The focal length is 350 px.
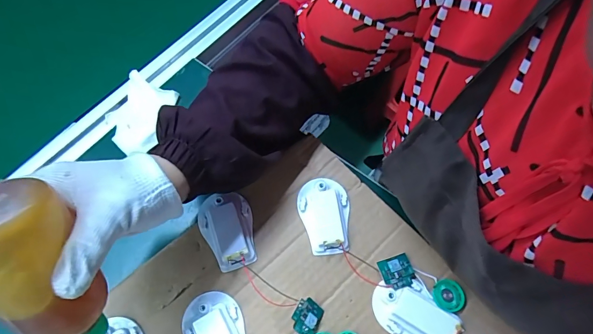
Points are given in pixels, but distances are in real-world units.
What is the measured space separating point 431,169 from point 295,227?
0.151 m

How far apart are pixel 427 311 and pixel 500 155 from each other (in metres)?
0.163

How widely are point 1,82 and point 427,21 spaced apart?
669 millimetres

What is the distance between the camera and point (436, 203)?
0.917ft

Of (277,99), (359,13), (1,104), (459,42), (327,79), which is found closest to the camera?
(459,42)

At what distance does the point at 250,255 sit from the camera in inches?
13.20

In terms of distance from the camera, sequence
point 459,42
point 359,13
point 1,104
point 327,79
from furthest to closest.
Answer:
1. point 1,104
2. point 327,79
3. point 359,13
4. point 459,42

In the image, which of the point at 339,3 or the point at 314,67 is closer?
the point at 339,3

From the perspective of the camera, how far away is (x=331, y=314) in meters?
0.325

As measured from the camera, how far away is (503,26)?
206 millimetres

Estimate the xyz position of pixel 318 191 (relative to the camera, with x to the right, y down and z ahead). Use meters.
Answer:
(0.023, 0.027, 0.369)

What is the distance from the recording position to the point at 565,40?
185 mm

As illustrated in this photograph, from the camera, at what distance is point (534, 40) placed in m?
0.198

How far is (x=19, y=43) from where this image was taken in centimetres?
54.6

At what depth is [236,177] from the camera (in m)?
0.293

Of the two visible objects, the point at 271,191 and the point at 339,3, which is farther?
the point at 271,191

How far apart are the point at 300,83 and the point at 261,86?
0.039 meters

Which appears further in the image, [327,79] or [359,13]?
[327,79]

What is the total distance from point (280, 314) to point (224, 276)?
0.065 meters

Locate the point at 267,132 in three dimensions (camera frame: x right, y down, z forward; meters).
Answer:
(-0.027, -0.032, 0.323)

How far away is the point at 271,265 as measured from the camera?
34.1 centimetres

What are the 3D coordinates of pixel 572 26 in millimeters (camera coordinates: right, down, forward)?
(141, -72, 181)

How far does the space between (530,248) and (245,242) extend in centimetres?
22.9
